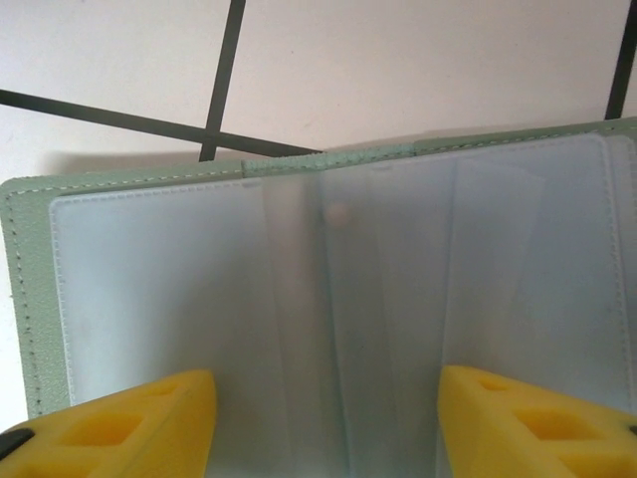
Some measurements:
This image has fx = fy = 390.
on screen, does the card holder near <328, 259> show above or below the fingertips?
above
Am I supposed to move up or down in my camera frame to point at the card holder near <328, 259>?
up
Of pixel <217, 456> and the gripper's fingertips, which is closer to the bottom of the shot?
pixel <217, 456>
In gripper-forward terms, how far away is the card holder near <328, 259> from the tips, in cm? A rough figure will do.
2
